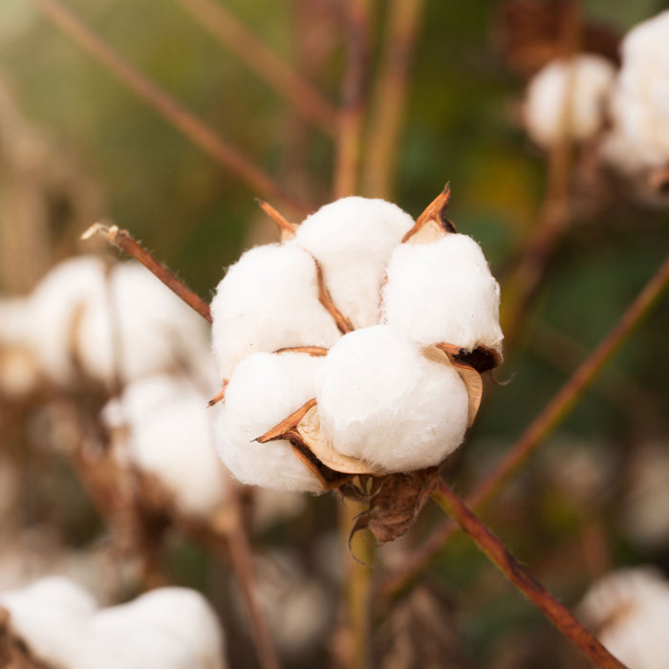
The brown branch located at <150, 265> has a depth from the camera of 30.7 centimetres.
